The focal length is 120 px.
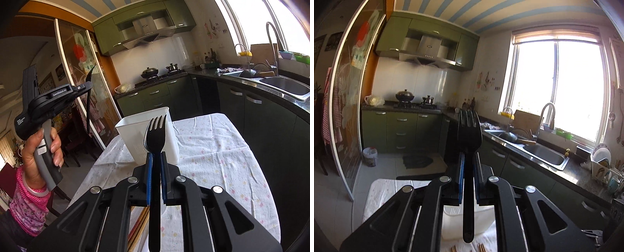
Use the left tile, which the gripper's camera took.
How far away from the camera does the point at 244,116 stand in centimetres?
63.0

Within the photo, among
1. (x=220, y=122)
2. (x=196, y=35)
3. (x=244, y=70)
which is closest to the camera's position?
(x=220, y=122)

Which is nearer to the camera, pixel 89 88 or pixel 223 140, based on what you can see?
pixel 89 88

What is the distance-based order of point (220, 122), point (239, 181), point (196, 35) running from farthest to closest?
1. point (196, 35)
2. point (220, 122)
3. point (239, 181)

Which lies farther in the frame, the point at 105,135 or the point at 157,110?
the point at 105,135

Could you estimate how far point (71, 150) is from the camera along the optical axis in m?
1.68

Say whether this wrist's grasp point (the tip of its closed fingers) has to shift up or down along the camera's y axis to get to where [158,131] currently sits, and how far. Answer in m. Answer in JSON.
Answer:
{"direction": "up", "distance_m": 0.032}

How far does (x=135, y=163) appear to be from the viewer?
1.301 ft

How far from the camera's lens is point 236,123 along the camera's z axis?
2.494 ft

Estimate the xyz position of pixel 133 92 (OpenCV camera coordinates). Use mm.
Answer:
(-329, -574, 1854)

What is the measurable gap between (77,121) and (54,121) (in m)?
0.84

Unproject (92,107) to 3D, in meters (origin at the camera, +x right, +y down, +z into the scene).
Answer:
(-0.732, -0.238, 1.273)

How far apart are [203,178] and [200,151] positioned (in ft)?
0.34

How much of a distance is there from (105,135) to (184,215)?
148.4 cm

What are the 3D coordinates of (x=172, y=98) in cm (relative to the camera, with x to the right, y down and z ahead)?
(30.5, -48.1, 188.9)

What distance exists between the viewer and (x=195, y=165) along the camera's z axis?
30.3 cm

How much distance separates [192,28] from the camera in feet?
5.26

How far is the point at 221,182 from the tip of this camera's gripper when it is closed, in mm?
205

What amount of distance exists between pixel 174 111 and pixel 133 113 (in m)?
0.69

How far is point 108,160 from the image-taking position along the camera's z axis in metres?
0.47

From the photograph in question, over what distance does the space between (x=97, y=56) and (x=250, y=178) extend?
225.9 cm

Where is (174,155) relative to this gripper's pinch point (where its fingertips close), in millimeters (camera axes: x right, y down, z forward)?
(54, 37, 184)

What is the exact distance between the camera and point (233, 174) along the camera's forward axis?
227mm

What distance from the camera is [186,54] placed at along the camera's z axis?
2004 mm

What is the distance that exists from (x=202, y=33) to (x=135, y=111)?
6.151ft

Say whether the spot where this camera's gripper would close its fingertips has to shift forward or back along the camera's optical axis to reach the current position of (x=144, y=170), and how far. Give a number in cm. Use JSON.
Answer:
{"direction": "back", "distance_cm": 3.5}

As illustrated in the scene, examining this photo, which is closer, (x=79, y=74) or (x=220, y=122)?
(x=220, y=122)
